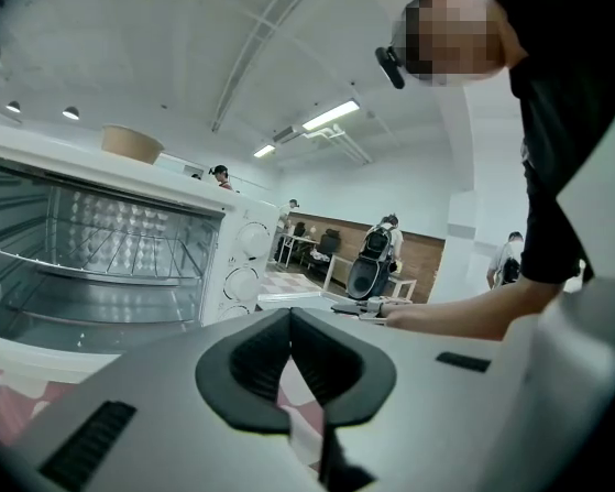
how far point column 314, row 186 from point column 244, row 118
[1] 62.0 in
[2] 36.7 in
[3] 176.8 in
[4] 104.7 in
[4] 104.7 in
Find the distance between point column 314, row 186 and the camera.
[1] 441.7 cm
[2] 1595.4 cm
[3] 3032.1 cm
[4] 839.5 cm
[1] 441.7 cm
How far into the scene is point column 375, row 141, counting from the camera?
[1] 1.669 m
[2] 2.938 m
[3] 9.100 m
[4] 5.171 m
[2] 2.938 m
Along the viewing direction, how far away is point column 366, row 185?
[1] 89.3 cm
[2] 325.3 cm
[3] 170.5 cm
[2] 325.3 cm
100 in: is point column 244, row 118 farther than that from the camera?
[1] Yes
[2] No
[1] Yes
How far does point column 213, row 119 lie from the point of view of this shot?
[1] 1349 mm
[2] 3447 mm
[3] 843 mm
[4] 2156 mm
[2] 3447 mm
